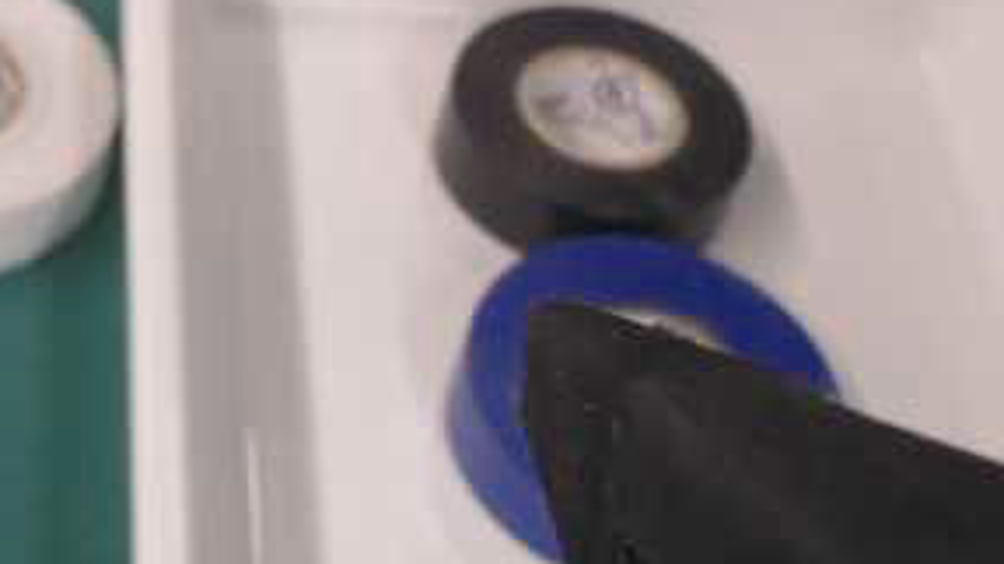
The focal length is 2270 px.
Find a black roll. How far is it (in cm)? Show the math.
Pixel: (585, 120)
Endpoints: (439, 127), (746, 127)
Apparent span = 746 − 439 = 307 px
Physical span ≈ 6.6 cm
Depth = focal length × physical span / apparent span = 2270 × 6.6 / 307 = 48.8 cm
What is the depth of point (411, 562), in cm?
42.7
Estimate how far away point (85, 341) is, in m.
0.453
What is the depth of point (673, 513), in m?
0.120
